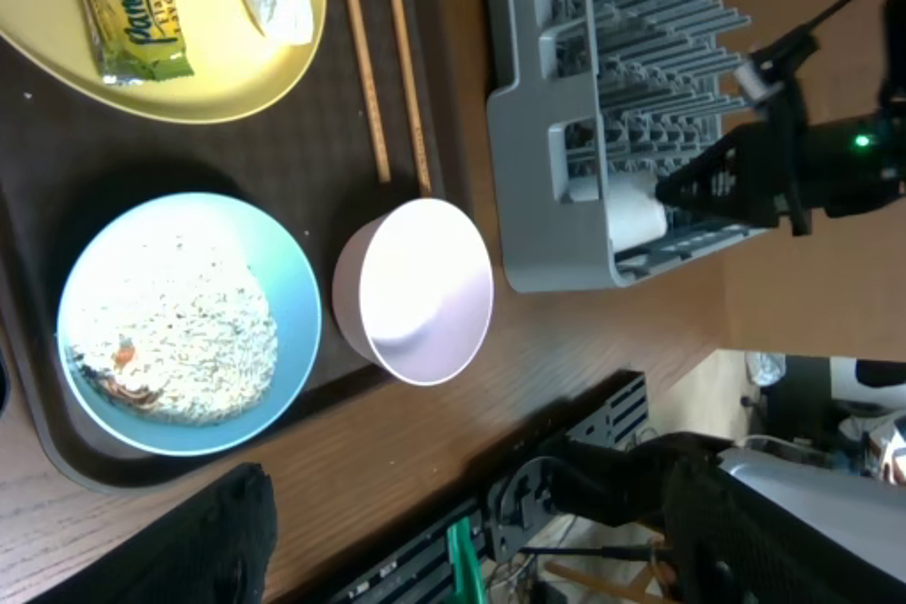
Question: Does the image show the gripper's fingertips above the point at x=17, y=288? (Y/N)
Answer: N

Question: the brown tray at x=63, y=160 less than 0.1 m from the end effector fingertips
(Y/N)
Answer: N

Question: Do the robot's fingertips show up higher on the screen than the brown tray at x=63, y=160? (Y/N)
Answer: N

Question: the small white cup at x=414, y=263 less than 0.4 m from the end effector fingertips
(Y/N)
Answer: Y

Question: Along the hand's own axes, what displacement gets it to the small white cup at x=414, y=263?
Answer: left: 0.035 m, down: 0.095 m and forward: 0.304 m

